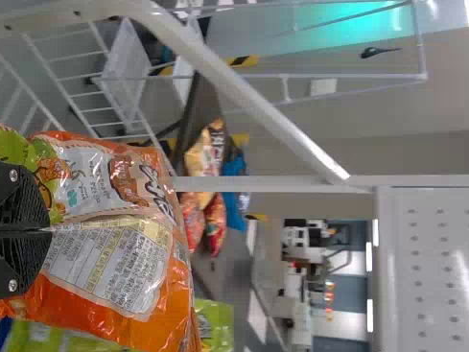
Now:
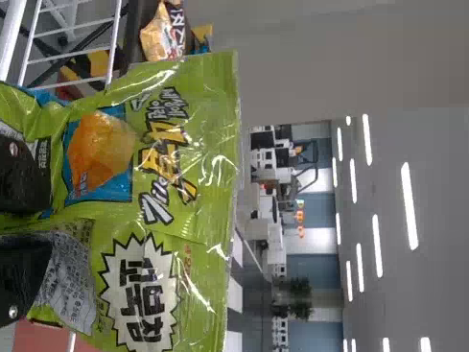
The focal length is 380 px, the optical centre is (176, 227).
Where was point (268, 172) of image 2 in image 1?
[298, 250]
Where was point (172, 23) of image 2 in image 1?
[212, 143]
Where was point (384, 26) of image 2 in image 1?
[399, 150]
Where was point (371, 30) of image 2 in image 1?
[388, 152]
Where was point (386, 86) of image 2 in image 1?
hidden
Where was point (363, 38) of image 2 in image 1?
[381, 158]
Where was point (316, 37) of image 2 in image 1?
[339, 153]
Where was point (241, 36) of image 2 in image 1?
[273, 146]
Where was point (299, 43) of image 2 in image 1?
hidden
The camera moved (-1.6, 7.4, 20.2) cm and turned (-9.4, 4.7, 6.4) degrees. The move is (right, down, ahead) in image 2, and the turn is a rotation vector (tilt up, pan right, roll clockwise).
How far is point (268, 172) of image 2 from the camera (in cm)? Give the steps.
Match in image 1: (298, 250)
Lens distortion: small
Corrected for the turn = (298, 250) rotated by (9.4, -4.7, -6.4) degrees = (263, 176)
Parallax in x = 263 - 268 = -5 px, too small to triangulate
Depth ≈ 758.1 cm
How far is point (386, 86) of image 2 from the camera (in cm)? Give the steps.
Match in image 1: hidden, so can't triangulate
Depth ≈ 180.0 cm
